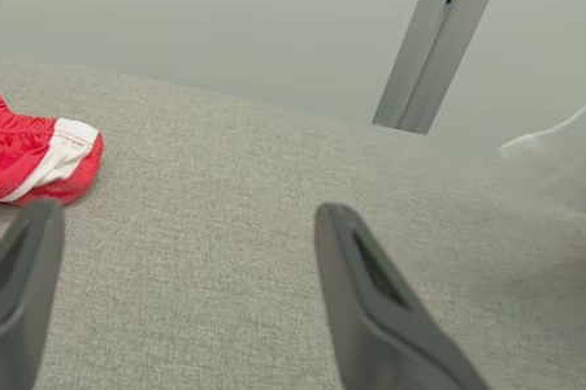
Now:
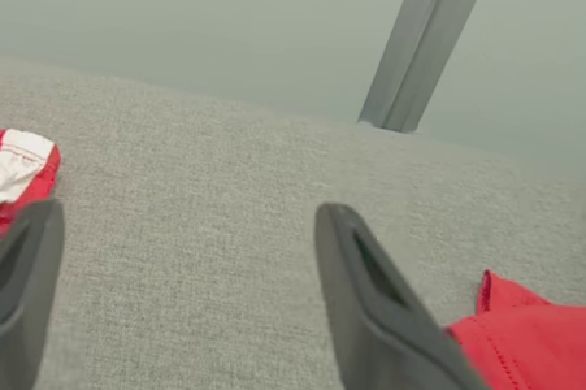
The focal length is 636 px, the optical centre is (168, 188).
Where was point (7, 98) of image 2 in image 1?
[51, 94]
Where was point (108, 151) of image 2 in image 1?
[144, 140]
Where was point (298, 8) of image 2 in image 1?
[314, 17]
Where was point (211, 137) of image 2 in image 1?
[235, 130]
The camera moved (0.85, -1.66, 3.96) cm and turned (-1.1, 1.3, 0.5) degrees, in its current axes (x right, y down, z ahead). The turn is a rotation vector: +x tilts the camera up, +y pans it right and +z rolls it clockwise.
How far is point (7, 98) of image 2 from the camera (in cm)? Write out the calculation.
Same point in image 1: (51, 94)
Lens distortion: small
With the camera's turn undone = (51, 94) rotated by (1.1, -1.3, -0.5) degrees = (35, 82)
Parallax in x = 35 - 7 = 28 px
Pixels from centre = 35 - 168 = -133 px
Depth = (focal length * move right - pixels from centre * move ahead) / parallax = (636 * 0.85 - (-133) * 3.96) / 28 = (540.6 - (-526.68)) / 28 = 1067.28 / 28 = 38.1 cm
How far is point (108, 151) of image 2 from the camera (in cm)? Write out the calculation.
Same point in image 1: (144, 140)
Lens distortion: small
With the camera's turn undone = (144, 140) rotated by (1.1, -1.3, -0.5) degrees = (129, 128)
Parallax in y = 128 - 151 = -23 px
Pixels from centre = 128 - 188 = -60 px
Depth = (focal length * move down - pixels from centre * move ahead) / parallax = (636 * (-1.66) - (-60) * 3.96) / (-23) = (-1055.76 - (-237.6)) / (-23) = -818.16 / (-23) = 35.6 cm
